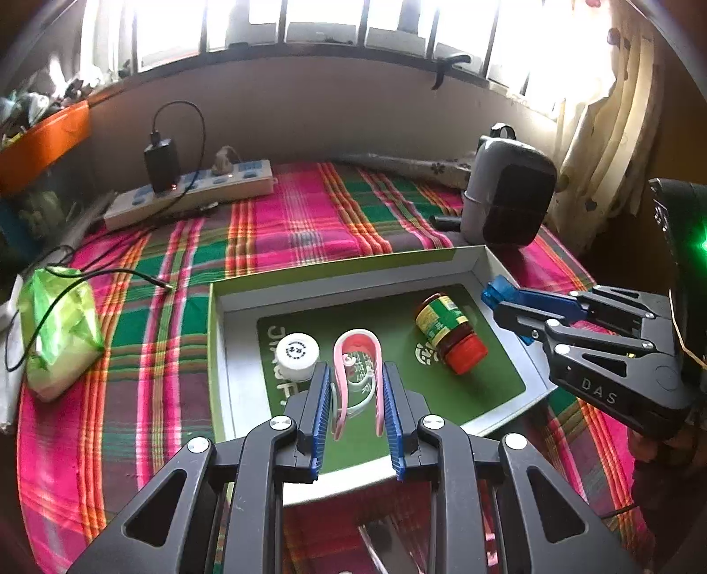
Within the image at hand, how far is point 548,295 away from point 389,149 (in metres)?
0.436

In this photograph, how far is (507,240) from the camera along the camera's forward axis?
0.921 ft

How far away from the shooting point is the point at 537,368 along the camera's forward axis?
0.624 ft

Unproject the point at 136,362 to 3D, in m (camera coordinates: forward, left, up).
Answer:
(0.158, 0.167, -0.048)

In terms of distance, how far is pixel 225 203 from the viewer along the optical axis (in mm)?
306

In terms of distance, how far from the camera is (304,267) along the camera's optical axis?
0.624 feet

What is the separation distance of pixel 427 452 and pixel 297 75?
0.515 meters

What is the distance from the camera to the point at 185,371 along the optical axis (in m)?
0.161

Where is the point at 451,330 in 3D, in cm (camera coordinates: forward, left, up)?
(17.5, -6.7, -2.1)

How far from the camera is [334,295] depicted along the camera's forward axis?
217mm

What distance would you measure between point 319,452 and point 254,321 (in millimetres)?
140

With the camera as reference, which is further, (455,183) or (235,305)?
(455,183)

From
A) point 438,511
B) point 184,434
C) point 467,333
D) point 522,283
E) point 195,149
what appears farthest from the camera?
point 195,149

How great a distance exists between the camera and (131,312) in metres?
0.185

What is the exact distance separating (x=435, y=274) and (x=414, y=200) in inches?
6.58

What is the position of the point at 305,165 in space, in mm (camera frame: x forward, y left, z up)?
(406, 78, 222)

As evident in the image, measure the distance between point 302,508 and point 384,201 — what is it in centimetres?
34.3

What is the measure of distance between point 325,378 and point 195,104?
49.5 centimetres

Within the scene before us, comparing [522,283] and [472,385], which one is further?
[522,283]

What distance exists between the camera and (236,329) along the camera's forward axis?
0.187 m

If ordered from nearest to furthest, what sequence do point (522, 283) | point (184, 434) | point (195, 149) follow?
point (184, 434)
point (522, 283)
point (195, 149)

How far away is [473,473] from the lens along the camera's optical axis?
53mm
